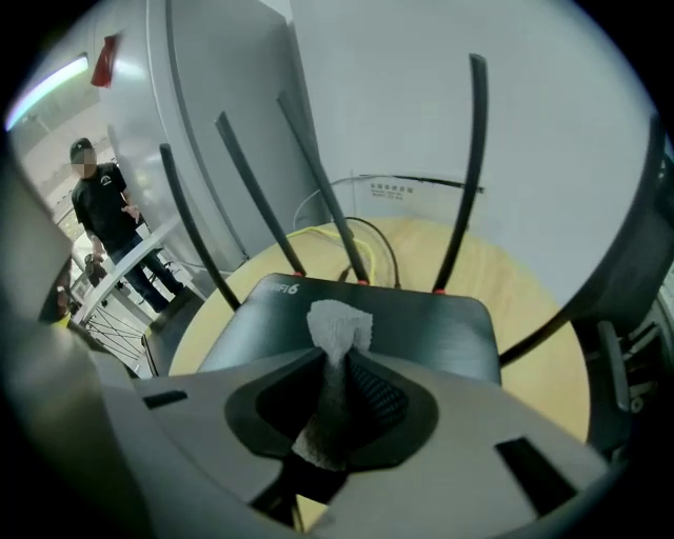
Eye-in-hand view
depth margin pixel (x=218, y=280) over the black router at (x=432, y=331) (centimetres):
3.2
depth margin pixel (x=331, y=150) over pixel (x=286, y=328) (centimetres):
22.6
depth margin pixel (x=405, y=246) over pixel (x=325, y=294) (centimetres):
11.3
the white cloth at (x=338, y=322) depth (from camera) (centimetres):
10.8
